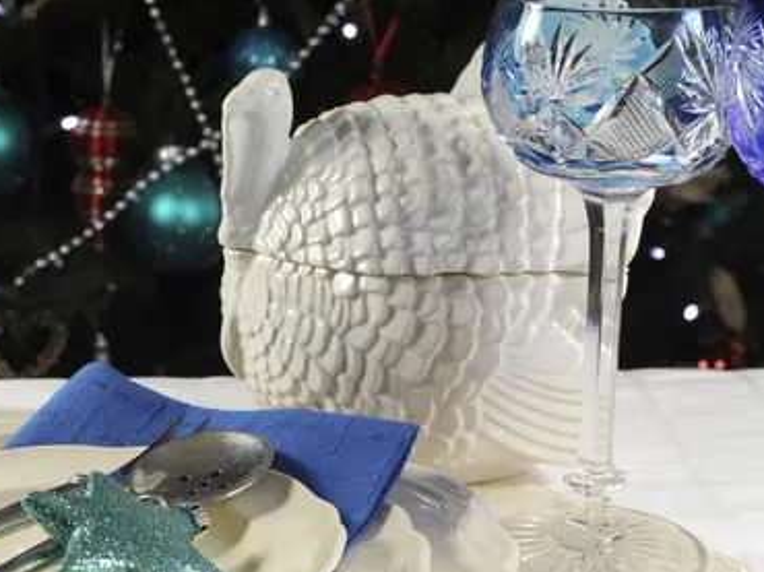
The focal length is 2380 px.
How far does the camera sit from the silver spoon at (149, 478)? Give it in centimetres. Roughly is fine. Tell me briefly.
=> Looking through the camera, the silver spoon at (149, 478) is about 80 cm away.
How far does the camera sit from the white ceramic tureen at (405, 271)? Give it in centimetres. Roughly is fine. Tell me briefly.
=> Looking through the camera, the white ceramic tureen at (405, 271) is about 88 cm away.
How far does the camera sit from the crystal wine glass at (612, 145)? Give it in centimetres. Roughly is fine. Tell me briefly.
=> Looking through the camera, the crystal wine glass at (612, 145) is about 81 cm away.
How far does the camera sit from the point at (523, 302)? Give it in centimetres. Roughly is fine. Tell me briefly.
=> Looking through the camera, the point at (523, 302) is about 89 cm away.
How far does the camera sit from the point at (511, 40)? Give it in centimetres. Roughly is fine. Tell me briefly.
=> Looking through the camera, the point at (511, 40) is about 82 cm away.
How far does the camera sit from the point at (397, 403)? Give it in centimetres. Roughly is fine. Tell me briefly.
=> Looking through the camera, the point at (397, 403) is about 89 cm away.
